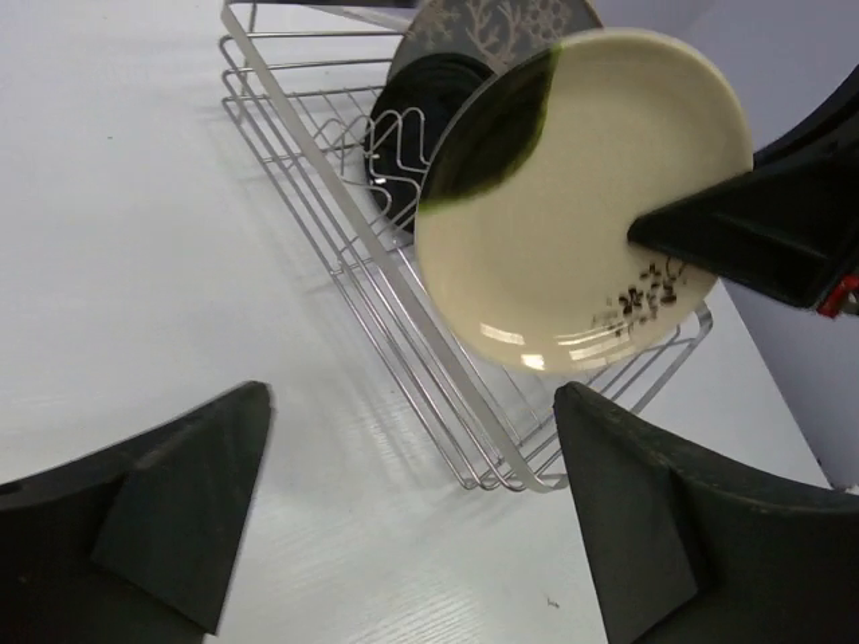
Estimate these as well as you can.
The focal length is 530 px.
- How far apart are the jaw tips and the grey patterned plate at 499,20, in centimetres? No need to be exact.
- Roughly 38 cm.
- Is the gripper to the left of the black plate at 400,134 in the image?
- nope
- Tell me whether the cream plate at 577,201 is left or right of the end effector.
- Right, that's it.
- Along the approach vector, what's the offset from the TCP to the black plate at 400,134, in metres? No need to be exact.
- That'd be 0.33 m.
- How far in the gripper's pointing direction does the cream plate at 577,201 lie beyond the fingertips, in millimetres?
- 116 mm in the pointing direction.
